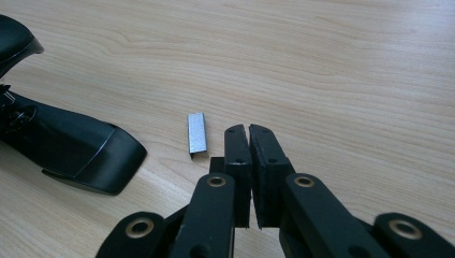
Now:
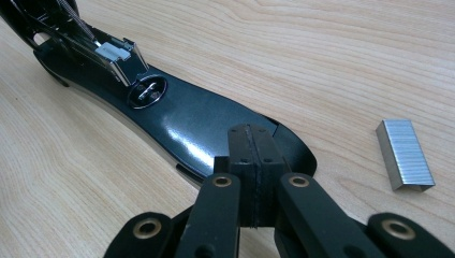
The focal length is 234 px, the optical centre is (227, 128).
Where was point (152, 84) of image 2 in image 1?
[24, 112]
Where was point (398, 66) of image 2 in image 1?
[213, 78]
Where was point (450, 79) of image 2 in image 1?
[241, 83]
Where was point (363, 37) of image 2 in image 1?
[195, 60]
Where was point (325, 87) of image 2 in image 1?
[163, 98]
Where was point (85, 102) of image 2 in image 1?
out of view
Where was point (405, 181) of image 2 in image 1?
[191, 151]
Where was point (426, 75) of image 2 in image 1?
[228, 83]
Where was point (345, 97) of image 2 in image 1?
[174, 103]
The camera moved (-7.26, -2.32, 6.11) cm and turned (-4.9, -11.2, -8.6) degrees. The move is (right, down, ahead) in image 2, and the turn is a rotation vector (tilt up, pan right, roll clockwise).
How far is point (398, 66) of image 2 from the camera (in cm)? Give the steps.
In image 1: (213, 78)
Lens distortion: small
Corrected for the turn = (213, 78) rotated by (4.9, 11.2, 8.6) degrees = (268, 58)
Parallax in x = 268 - 398 = -130 px
Pixels from centre = 268 - 227 = 41 px
Depth = (focal length × move right - pixels from centre × move ahead) / parallax = (234 × (-7.26) - 41 × 6.11) / (-130) = (-1698.84 - 250.51) / (-130) = -1949.35 / (-130) = 15.0 cm
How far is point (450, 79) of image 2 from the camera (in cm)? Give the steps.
In image 1: (241, 83)
Lens distortion: small
Corrected for the turn = (241, 83) rotated by (4.9, 11.2, 8.6) degrees = (297, 66)
Parallax in x = 297 - 450 = -153 px
Pixels from centre = 297 - 227 = 70 px
Depth = (focal length × move right - pixels from centre × move ahead) / parallax = (234 × (-7.26) - 70 × 6.11) / (-153) = (-1698.84 - 427.7) / (-153) = -2126.54 / (-153) = 13.9 cm
